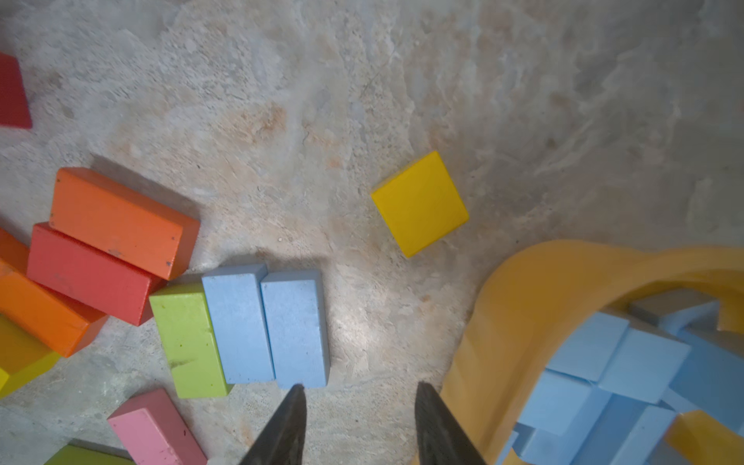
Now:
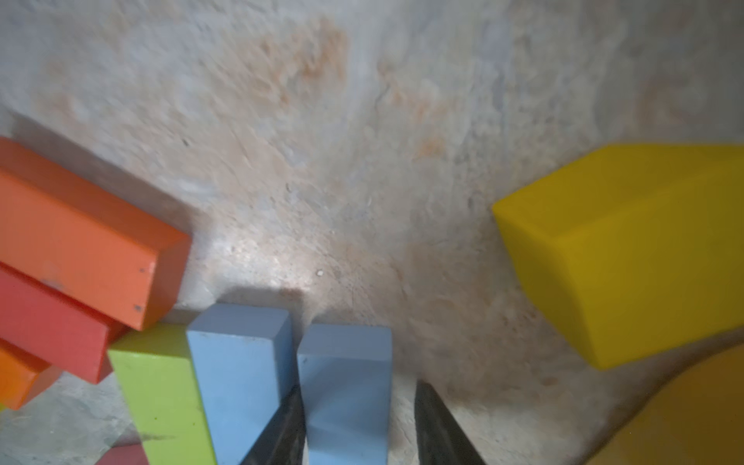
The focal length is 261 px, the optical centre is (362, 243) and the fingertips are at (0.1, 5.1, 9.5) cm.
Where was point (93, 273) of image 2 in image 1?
[142, 243]
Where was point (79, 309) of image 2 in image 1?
[132, 269]
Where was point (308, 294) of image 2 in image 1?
[273, 254]
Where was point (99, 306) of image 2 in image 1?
[144, 266]
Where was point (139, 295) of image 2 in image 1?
[170, 255]
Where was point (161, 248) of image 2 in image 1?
[184, 224]
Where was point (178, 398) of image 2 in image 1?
[194, 327]
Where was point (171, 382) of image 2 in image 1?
[191, 313]
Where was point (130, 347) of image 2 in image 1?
[164, 293]
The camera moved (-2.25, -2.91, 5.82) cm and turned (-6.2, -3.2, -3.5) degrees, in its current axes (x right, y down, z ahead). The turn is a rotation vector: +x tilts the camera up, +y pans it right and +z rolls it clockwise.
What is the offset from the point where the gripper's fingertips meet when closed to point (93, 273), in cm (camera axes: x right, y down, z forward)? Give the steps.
Same point in image 1: (142, 243)
Lens distortion: small
With the camera's turn undone = (142, 243) rotated by (6.2, 3.2, 3.5) degrees = (165, 203)
Parallax in x = 165 - 93 = 72 px
Pixels from centre = 165 - 362 = -197 px
Depth = (focal length × move right - pixels from centre × move ahead) / parallax = (261 × (-2.25) - (-197) × 5.82) / 72 = (-587.25 - (-1146.54)) / 72 = 559.29 / 72 = 7.8 cm
Right of the camera = (x - centre x) × depth / focal length = (93 - 362) × 7.8 / 261 = -8.0 cm
Down from the camera = (y - centre y) × depth / focal length = (273 - 243) × 7.8 / 261 = 0.9 cm
Offset = (right, down, depth) - fingertips = (-8.0, 0.9, 7.8) - (0.1, 5.1, 9.5) = (-8.1, -4.2, -1.7) cm
Between the fingers? no
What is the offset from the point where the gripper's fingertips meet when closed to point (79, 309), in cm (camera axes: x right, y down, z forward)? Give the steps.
Same point in image 1: (132, 269)
Lens distortion: small
With the camera's turn undone = (132, 269) rotated by (6.2, 3.2, 3.5) degrees = (157, 227)
Parallax in y = 227 - 309 = -82 px
Pixels from centre = 227 - 243 = -16 px
Depth = (focal length × move down - pixels from centre × move ahead) / parallax = (261 × (-2.91) - (-16) × 5.82) / (-82) = (-759.51 - (-93.12)) / (-82) = -666.39 / (-82) = 8.1 cm
Right of the camera ≈ -8.8 cm
Down from the camera ≈ 1.9 cm
Offset = (right, down, depth) - fingertips = (-8.8, 1.9, 8.1) - (0.1, 5.1, 9.5) = (-8.9, -3.2, -1.4) cm
Between the fingers? no
